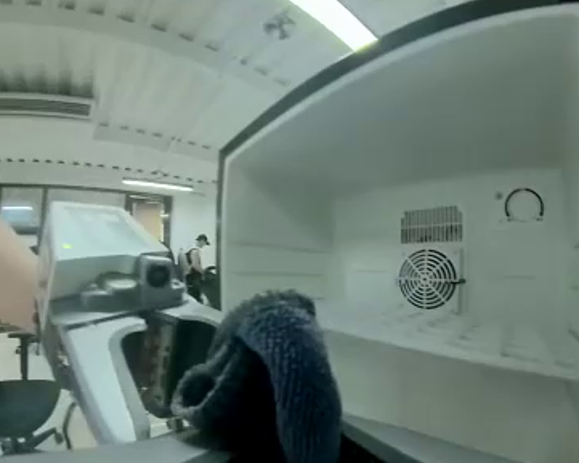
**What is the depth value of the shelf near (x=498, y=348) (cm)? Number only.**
12

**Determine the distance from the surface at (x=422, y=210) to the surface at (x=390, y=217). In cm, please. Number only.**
5

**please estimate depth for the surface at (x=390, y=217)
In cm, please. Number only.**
36

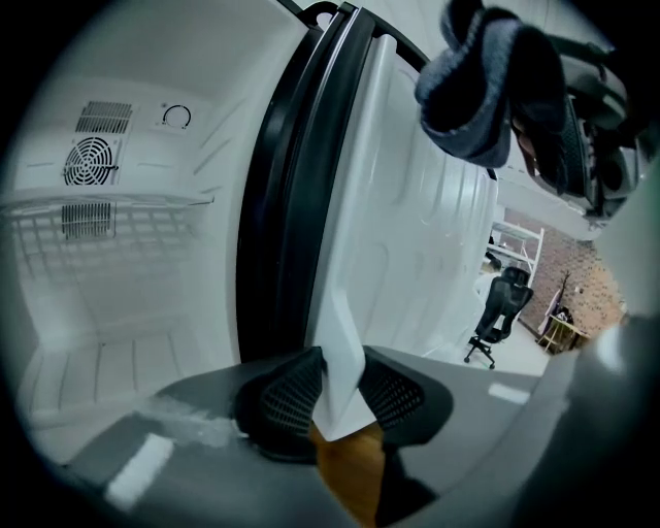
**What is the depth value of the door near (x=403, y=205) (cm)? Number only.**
12

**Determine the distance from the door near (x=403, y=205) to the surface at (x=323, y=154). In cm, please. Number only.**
8

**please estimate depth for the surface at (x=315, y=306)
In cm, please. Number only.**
11

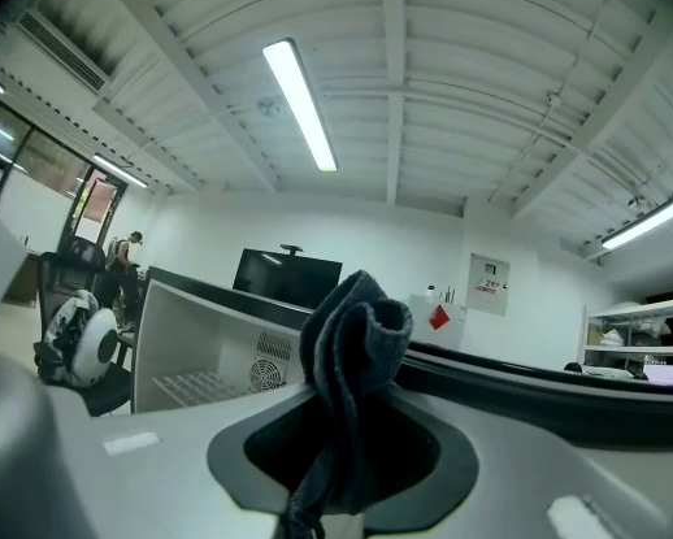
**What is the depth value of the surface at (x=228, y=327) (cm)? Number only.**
46

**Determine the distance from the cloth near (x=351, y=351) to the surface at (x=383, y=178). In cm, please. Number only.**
254

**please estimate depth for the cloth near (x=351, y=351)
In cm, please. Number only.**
8

